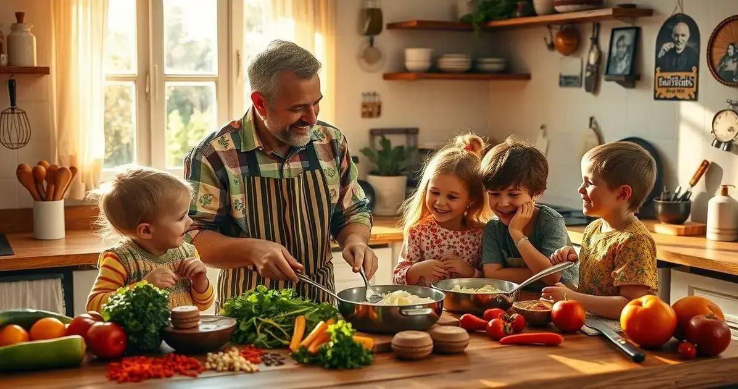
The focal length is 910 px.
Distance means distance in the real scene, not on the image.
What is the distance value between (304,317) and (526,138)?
3070 millimetres

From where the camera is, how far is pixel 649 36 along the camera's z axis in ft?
13.6

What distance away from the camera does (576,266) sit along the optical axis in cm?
277

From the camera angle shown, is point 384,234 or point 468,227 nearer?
point 468,227

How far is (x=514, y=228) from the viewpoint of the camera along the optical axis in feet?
8.59

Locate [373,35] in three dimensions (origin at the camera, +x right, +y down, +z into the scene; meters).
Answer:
(0.02, -0.84, 4.81)

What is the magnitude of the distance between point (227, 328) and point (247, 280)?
0.73m

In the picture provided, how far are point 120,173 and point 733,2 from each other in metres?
2.61

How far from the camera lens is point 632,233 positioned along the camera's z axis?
8.02 feet

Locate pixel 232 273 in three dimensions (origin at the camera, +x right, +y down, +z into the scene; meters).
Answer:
(-0.42, 0.24, 2.79)

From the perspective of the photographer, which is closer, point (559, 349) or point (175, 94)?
point (559, 349)

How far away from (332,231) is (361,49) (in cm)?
208

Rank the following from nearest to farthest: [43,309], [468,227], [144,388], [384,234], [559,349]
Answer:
[144,388] < [559,349] < [468,227] < [43,309] < [384,234]

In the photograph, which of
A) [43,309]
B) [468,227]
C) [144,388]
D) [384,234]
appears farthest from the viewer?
[384,234]

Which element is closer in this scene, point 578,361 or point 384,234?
point 578,361

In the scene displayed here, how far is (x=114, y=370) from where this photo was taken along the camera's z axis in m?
1.89

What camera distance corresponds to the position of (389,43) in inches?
193

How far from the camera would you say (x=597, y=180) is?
2543 mm

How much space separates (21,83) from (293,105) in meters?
2.09

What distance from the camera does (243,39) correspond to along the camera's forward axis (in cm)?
450

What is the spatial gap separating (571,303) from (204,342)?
2.93 feet

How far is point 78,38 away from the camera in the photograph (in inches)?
162

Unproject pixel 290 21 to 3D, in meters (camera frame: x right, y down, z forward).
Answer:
(-0.39, -0.86, 4.53)
